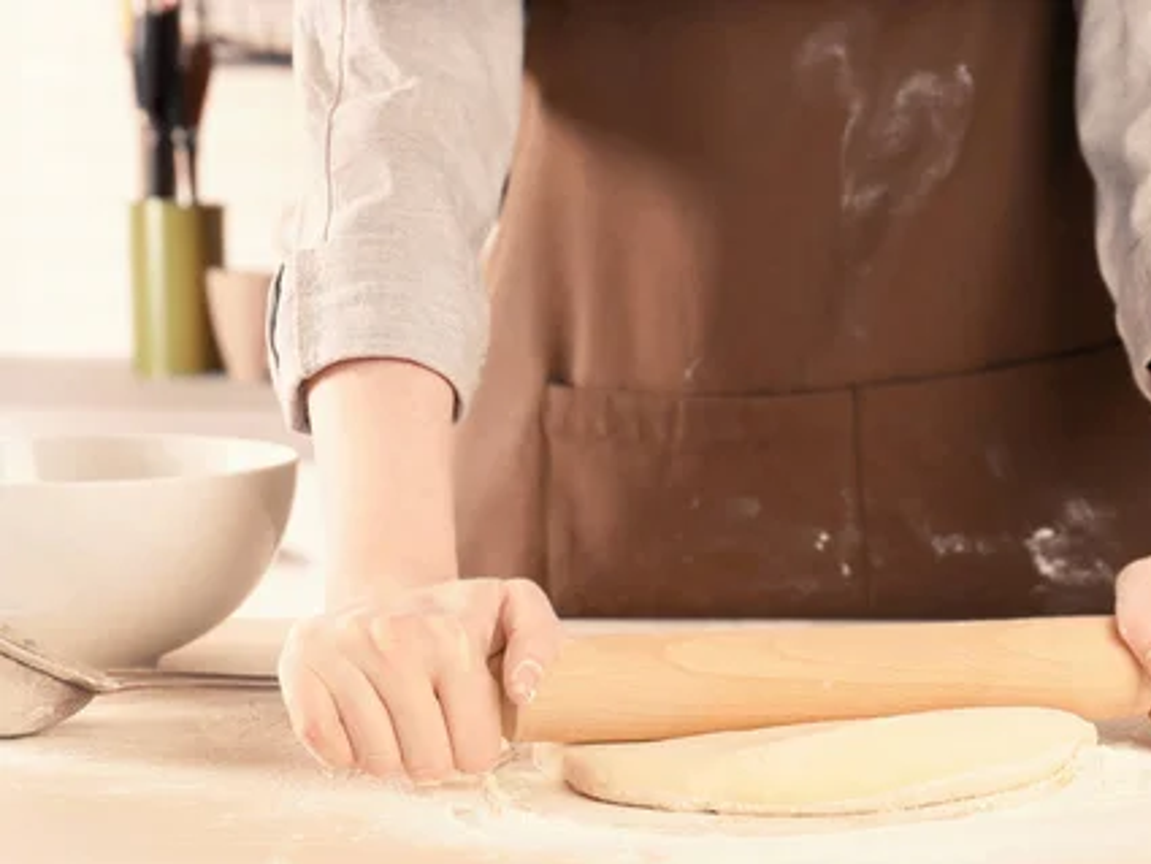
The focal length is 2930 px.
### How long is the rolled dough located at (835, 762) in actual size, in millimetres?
202 mm

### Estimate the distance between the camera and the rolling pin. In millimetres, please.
1167 mm

